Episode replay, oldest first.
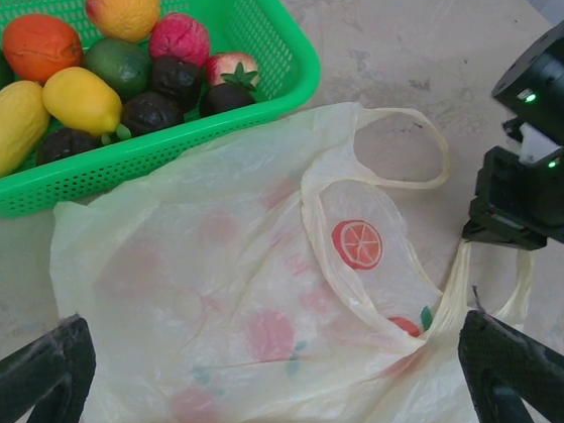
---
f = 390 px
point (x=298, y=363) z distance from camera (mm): 346
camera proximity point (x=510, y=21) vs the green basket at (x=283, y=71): green basket at (x=283, y=71)
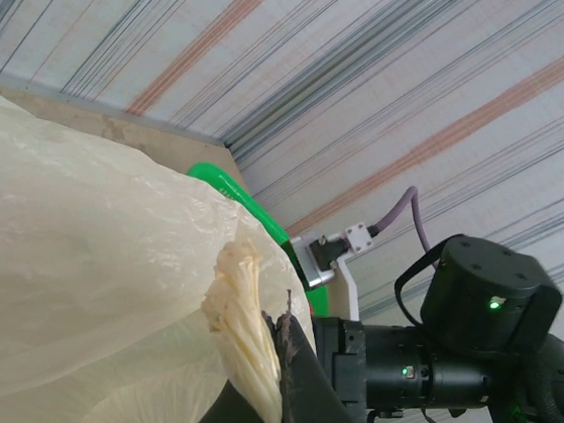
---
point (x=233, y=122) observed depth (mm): 895
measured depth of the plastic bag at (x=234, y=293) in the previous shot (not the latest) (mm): 364
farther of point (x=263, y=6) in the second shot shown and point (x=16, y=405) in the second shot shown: point (x=263, y=6) in the second shot shown
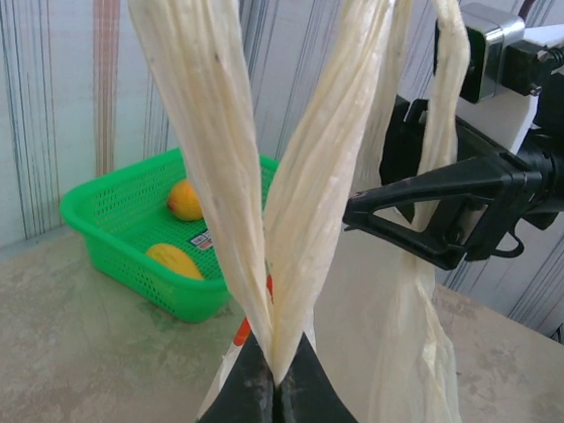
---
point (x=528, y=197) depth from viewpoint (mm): 215
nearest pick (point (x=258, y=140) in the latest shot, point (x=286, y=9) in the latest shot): point (x=286, y=9) in the latest shot
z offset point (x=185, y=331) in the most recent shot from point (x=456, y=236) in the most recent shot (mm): 246
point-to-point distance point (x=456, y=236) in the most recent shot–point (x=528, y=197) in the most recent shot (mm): 43
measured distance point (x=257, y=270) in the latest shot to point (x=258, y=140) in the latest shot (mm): 784
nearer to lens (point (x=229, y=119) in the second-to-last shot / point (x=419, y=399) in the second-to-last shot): point (x=419, y=399) in the second-to-last shot
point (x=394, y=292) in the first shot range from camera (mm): 391
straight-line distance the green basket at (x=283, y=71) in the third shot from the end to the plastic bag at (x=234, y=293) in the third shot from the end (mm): 236
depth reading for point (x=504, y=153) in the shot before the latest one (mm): 711
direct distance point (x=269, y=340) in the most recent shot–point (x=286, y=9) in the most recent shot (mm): 759
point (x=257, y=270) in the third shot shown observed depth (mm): 81
